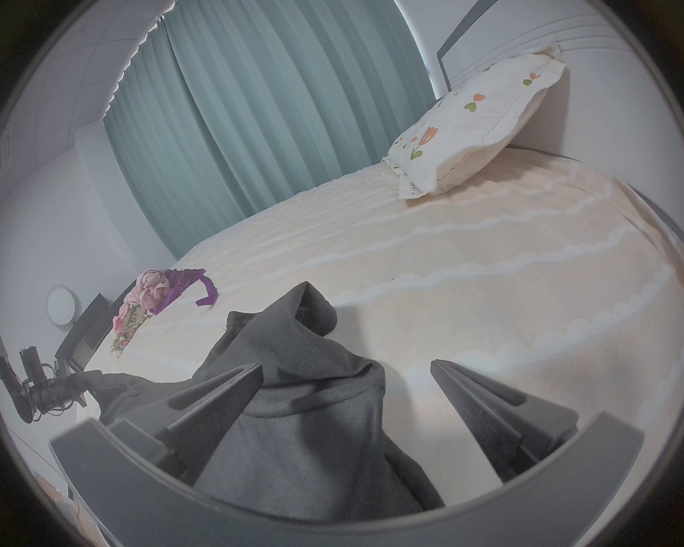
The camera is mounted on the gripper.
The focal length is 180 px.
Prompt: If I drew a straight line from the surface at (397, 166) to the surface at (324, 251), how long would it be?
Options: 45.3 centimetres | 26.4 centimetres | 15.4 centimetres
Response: 45.3 centimetres

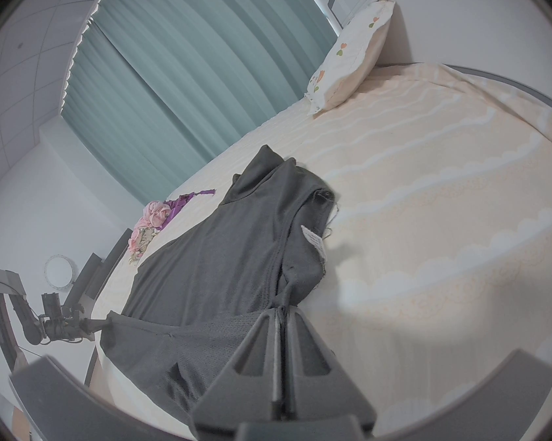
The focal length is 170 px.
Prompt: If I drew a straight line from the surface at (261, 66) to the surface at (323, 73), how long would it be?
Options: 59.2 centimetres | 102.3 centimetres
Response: 102.3 centimetres

